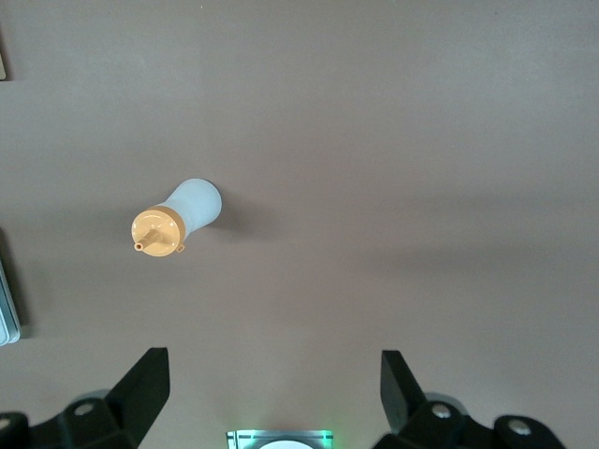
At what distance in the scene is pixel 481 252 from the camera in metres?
0.55

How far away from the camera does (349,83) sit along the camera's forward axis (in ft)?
1.60

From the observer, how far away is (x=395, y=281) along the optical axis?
57.1cm

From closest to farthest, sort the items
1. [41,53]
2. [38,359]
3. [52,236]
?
[41,53], [52,236], [38,359]

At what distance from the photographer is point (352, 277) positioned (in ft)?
1.87

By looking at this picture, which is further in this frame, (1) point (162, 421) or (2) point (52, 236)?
(1) point (162, 421)

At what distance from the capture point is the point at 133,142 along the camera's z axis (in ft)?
1.70

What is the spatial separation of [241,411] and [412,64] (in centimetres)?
63.3

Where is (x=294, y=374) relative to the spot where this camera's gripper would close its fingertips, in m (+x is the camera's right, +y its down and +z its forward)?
(-0.002, 0.199, 0.464)

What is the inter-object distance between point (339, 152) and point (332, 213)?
91mm

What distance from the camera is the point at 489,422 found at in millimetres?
647

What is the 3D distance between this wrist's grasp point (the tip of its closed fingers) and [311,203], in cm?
38.6

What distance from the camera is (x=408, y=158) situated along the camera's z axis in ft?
1.69

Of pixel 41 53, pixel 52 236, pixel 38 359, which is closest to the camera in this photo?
pixel 41 53

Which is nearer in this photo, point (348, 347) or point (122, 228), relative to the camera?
point (122, 228)

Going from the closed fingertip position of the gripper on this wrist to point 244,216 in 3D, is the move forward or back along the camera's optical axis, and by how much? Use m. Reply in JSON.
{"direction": "forward", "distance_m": 0.382}

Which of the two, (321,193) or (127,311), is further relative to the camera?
(127,311)

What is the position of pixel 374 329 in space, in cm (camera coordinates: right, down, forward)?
(12.1, 17.1, 59.8)

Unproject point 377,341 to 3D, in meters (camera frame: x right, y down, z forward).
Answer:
(0.127, 0.194, 0.604)

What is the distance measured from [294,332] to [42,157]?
0.47 m

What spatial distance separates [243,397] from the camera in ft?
2.11

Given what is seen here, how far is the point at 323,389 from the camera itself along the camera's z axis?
0.64 metres

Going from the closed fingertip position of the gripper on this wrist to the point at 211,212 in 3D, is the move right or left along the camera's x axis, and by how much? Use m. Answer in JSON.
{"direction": "left", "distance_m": 0.115}

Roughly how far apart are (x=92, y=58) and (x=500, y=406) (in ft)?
2.80

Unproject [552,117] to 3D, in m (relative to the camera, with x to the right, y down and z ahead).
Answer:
(0.346, -0.150, 0.495)

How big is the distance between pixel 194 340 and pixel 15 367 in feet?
1.08

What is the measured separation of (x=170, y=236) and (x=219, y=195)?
0.16 metres
